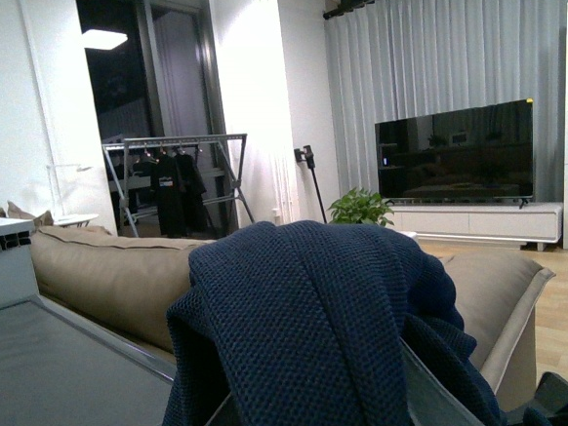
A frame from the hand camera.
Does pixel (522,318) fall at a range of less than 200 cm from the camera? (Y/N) Y
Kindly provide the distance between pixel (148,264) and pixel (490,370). about 61.9 cm
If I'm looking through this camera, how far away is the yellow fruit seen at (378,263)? not in the image
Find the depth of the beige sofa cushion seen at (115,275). about 76.3 cm
